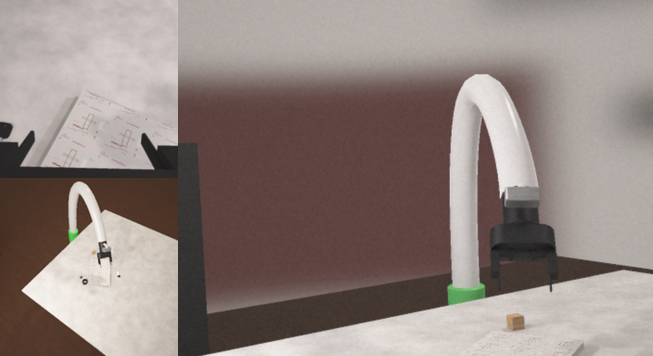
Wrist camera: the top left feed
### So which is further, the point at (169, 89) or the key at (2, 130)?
The point at (169, 89) is further.

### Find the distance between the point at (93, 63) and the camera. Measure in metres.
Looks like 0.317 m.

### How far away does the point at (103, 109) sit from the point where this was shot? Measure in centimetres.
Somewhere near 25.6 cm.

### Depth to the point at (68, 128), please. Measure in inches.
Estimated at 9.4 in.

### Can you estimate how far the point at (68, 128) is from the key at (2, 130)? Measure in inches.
approx 3.4 in

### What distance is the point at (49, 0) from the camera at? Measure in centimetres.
That's 40.4 cm.

